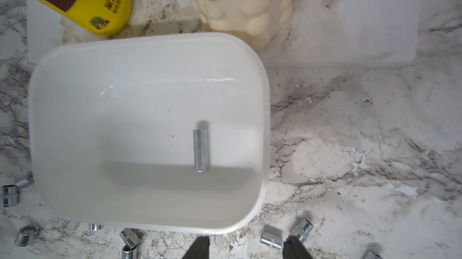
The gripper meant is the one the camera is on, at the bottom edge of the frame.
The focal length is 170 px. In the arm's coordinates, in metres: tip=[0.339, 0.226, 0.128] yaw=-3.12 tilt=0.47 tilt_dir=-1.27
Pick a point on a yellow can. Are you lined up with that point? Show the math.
Yellow can: at (99, 13)
Going straight down, the gripper lands at: (250, 212)
Gap right in the image ≈ -0.159 m
Gap up in the image ≈ 0.178 m
Image right, in the arm's axes = (cos(yaw), sin(yaw)) = (cos(-3.12), sin(-3.12)) = (-1.000, -0.022)
Image up, in the arm's axes = (-sin(yaw), cos(yaw)) = (0.022, -1.000)
Move = gap right · image right + gap up · image up = -0.159 · (-1.000, -0.022) + 0.178 · (0.022, -1.000) = (0.163, -0.175) m
Goal = tip + move = (0.339, 0.226) + (0.163, -0.175) = (0.502, 0.051) m
Distance to move = √(0.163² + (-0.175)²) = 0.239 m
Lined up (within 0.02 m)? 0.239 ≥ 0.02, so no
